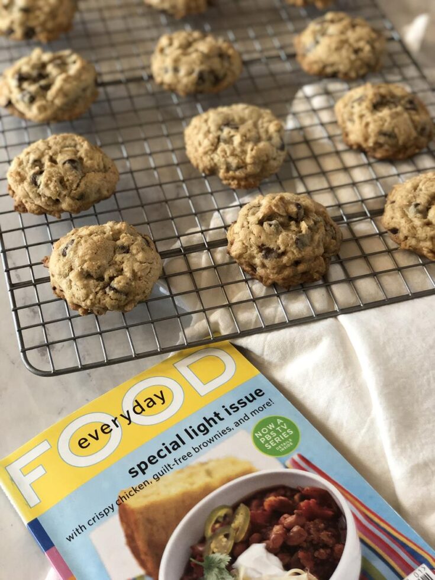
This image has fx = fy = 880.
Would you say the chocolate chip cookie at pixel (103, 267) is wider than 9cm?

no

